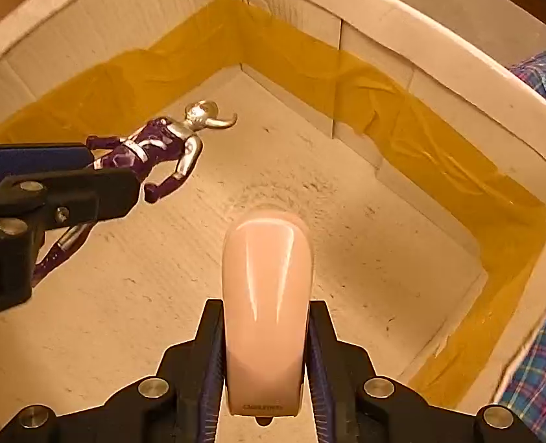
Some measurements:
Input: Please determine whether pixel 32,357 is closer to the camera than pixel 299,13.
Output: no
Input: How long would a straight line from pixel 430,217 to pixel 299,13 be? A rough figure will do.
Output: approx. 5in
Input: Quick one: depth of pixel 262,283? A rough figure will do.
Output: approx. 4in
